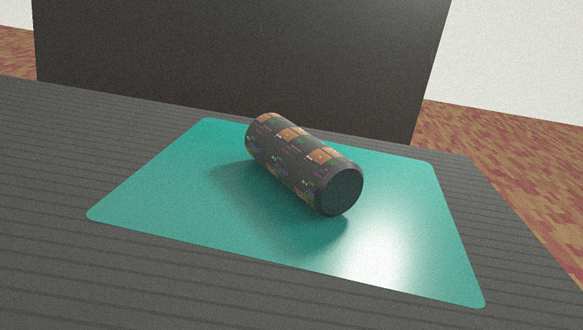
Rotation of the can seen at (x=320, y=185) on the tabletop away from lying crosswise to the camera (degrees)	57
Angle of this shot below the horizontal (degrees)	23
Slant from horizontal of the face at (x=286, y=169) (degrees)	88
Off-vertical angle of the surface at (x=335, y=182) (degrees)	0
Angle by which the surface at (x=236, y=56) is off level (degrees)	90
